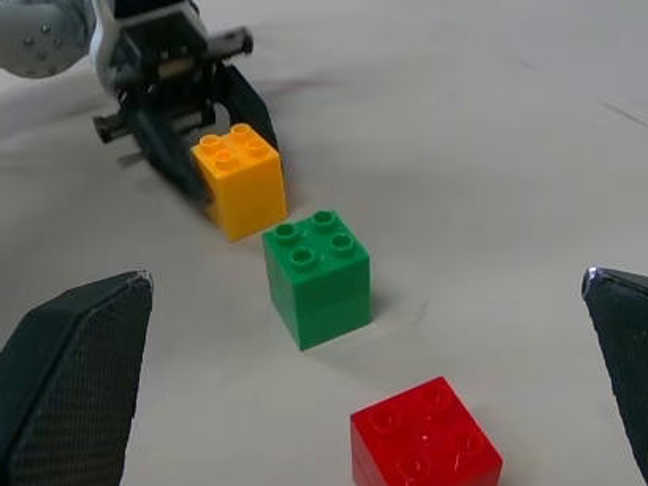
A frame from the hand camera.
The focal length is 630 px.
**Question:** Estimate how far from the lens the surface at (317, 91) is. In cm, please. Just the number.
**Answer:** 38.0

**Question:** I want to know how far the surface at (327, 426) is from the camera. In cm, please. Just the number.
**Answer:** 21.3

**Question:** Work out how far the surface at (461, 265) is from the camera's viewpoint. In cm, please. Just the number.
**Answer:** 26.5

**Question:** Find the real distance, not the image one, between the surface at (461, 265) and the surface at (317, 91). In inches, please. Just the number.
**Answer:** 6.5

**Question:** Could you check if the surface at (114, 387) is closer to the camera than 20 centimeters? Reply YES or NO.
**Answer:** YES.

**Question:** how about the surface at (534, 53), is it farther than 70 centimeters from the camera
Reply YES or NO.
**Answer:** NO.

